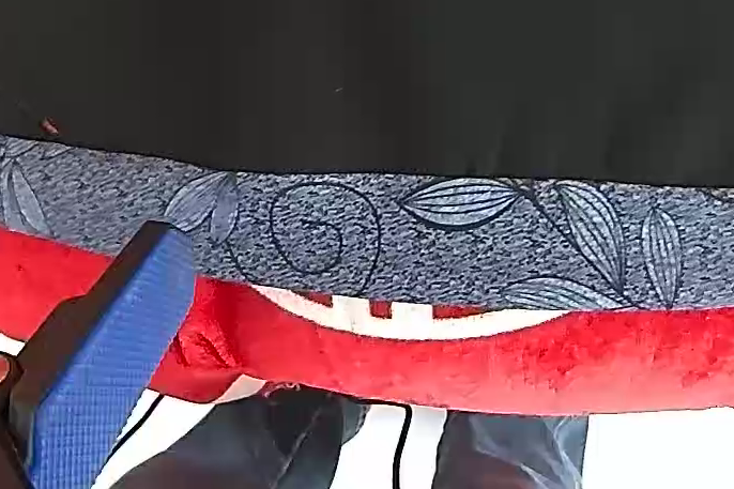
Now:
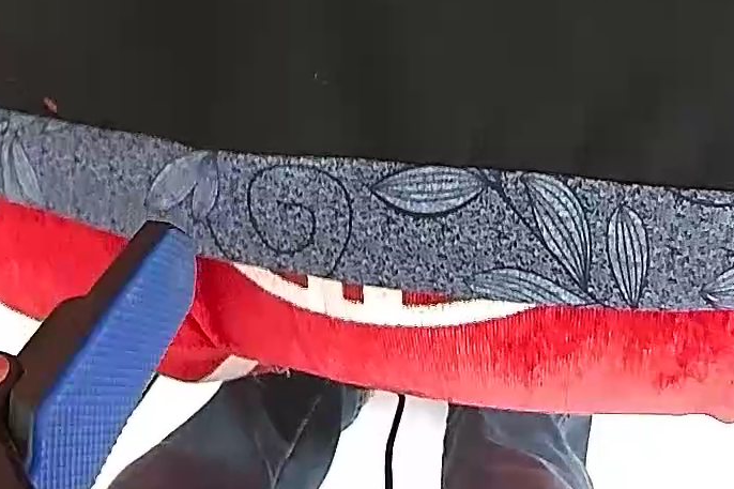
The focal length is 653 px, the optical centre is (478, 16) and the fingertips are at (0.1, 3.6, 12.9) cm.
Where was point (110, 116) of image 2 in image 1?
[115, 137]
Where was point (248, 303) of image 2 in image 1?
[268, 324]
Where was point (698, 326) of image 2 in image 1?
[728, 322]
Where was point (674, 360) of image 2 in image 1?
[704, 356]
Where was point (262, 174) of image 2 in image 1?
[285, 194]
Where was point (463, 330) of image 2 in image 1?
[495, 339]
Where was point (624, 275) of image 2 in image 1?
[659, 277]
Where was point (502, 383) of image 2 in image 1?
[532, 389]
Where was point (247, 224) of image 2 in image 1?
[270, 245]
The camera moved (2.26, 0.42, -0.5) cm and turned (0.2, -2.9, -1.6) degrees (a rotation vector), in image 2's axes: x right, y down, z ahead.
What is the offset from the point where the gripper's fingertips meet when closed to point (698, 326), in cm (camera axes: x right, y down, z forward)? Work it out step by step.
Same point in image 1: (728, 322)
Lens distortion: too large to triangulate
Depth ~ 24.5 cm
Right of the camera ~ 9.4 cm
Down from the camera ~ 13.3 cm
From the fingertips = (right, down, depth) - fingertips = (9.4, 13.3, 24.5) - (0.1, 3.6, 12.9) = (9.3, 9.7, 11.6) cm
If I closed now, would that point be between the fingertips? no
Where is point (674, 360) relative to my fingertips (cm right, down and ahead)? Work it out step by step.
Same point in image 1: (704, 356)
Lens distortion: too large to triangulate
Depth ~ 24.7 cm
Right of the camera ~ 8.5 cm
Down from the camera ~ 15.0 cm
From the fingertips = (right, down, depth) - fingertips = (8.5, 15.0, 24.7) - (0.1, 3.6, 12.9) = (8.4, 11.4, 11.8) cm
If I closed now, would that point be between the fingertips? no
